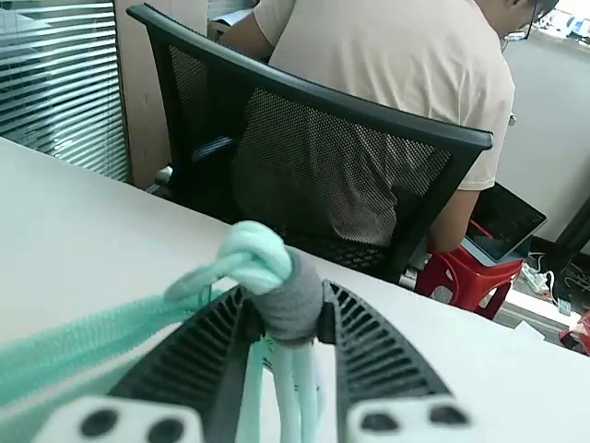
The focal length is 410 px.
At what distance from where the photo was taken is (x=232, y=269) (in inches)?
4.31

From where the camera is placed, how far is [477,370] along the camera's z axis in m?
0.450

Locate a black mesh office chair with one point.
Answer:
[350,166]

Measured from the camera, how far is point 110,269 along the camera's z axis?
0.424 meters

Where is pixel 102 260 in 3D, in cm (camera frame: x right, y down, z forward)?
(-21.0, 4.0, 43.1)

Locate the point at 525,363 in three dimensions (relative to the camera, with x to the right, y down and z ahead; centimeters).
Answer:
(25.3, 16.3, 48.0)

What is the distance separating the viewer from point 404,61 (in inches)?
24.73

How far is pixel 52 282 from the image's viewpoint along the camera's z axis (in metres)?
0.393

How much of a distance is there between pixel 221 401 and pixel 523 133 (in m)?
2.395

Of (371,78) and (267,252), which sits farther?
(371,78)

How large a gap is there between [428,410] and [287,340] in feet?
0.170

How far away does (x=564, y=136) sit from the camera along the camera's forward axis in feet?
6.843

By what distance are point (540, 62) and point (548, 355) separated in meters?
1.911

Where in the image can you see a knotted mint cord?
[253, 254]

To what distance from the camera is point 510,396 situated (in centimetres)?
43.6

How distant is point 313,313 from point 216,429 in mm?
44

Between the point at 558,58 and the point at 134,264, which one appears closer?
the point at 134,264

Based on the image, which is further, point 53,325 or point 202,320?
point 53,325

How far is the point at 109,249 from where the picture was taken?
17.51 inches

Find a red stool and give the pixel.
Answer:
(461, 277)
